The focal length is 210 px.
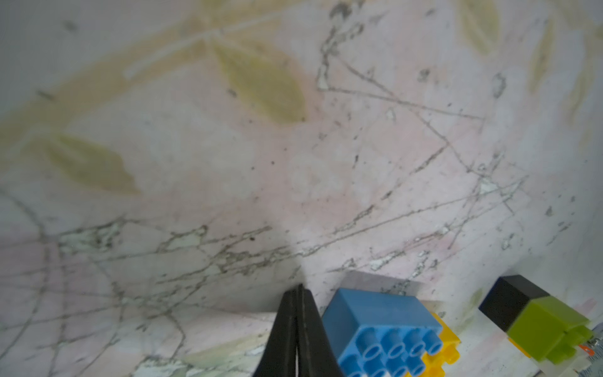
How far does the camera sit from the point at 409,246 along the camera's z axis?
0.357ft

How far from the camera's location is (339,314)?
9.8 centimetres

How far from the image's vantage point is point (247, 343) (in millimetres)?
97

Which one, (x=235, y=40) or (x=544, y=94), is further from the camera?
(x=544, y=94)

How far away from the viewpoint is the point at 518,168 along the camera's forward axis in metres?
0.114

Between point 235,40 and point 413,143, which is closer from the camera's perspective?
point 235,40

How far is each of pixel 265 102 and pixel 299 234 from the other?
0.047 metres

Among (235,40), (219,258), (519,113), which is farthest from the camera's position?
(519,113)

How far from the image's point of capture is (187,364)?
0.090 m

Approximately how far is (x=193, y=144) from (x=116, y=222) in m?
0.031

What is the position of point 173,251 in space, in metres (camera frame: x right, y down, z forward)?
(-0.040, 0.021, 0.069)

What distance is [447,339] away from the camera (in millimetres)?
123

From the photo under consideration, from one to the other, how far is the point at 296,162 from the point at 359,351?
8.2cm

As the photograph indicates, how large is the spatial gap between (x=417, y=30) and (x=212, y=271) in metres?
0.103

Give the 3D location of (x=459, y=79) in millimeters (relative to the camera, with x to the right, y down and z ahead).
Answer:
(62, -37, 80)

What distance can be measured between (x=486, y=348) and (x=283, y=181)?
11.39 inches

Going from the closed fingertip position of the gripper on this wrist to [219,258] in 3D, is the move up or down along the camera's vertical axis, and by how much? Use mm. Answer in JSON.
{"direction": "up", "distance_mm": 26}

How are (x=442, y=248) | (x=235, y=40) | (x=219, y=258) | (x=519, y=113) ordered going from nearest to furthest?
(x=235, y=40) < (x=219, y=258) < (x=519, y=113) < (x=442, y=248)

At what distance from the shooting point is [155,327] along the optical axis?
7.8 centimetres

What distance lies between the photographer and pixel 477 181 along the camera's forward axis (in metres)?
0.107

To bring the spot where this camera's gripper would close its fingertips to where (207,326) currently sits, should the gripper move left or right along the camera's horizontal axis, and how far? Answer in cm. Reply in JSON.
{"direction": "left", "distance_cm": 3.7}

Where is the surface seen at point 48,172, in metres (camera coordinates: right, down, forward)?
(-0.061, -0.002, 0.052)

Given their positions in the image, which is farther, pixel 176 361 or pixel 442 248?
pixel 442 248

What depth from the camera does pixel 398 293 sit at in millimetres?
122

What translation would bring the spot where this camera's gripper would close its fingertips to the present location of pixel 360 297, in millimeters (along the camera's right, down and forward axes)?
(31, 2, 9)

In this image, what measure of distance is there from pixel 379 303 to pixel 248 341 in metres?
0.066

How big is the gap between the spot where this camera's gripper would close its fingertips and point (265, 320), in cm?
1.6
